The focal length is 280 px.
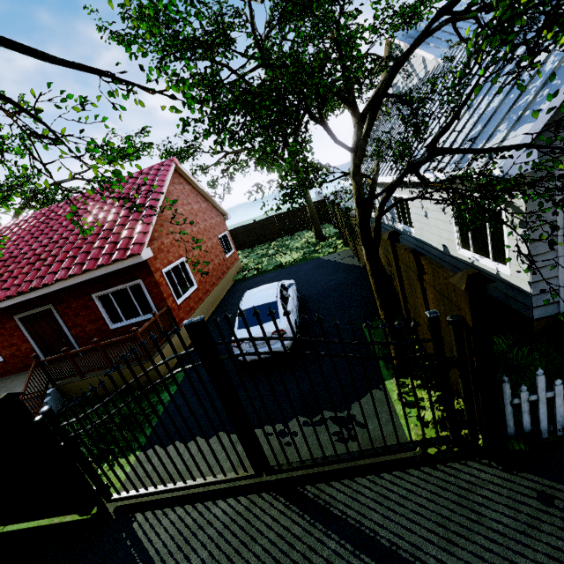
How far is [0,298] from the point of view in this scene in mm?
9492

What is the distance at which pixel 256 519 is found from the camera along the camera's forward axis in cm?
407

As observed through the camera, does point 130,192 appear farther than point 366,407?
Yes

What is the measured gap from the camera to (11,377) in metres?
11.1

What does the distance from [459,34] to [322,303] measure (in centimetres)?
738

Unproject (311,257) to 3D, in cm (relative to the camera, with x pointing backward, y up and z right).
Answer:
(-1595, 137, 167)

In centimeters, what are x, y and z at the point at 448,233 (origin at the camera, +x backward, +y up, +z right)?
(-757, 131, 449)

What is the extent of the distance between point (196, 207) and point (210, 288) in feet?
14.8

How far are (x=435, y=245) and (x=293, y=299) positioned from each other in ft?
15.4

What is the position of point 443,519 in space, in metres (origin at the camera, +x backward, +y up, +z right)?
(-3.39, -2.85, 1.94)

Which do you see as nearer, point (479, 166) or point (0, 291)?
point (479, 166)

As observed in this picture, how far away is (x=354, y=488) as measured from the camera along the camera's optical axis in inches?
159

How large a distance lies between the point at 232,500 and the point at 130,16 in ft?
58.7

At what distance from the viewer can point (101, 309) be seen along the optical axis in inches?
396

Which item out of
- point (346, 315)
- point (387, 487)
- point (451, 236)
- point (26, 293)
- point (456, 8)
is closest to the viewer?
point (387, 487)

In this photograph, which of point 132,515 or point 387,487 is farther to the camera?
point 132,515

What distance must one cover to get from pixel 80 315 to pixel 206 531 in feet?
29.7

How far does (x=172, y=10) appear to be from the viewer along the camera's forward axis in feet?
19.0

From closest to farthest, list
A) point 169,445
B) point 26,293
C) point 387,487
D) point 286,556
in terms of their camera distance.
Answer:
point 286,556, point 387,487, point 169,445, point 26,293

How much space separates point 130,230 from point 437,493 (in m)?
10.3

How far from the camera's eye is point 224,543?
3.92 metres

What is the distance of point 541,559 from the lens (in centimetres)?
284

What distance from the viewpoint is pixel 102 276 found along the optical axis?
9.66 m
